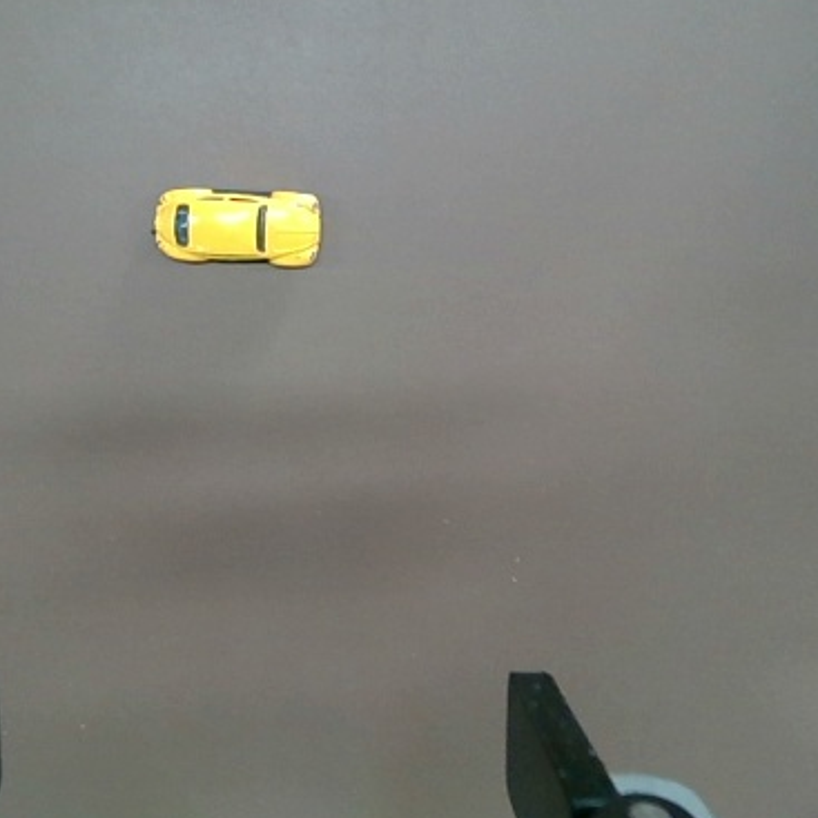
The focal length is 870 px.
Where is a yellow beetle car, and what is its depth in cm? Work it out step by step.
Position in the image: (201, 221)
Endpoints: (154, 224), (319, 229)
Span in the image = √((319 - 154)² + (229 - 224)²) = 165 px
True span ≈ 10.4 cm
Depth = focal length · true span / span in the image = 870 · 10.4 / 165 = 54.8 cm
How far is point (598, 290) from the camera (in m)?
0.583
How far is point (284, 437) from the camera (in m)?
0.600
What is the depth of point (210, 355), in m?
0.587
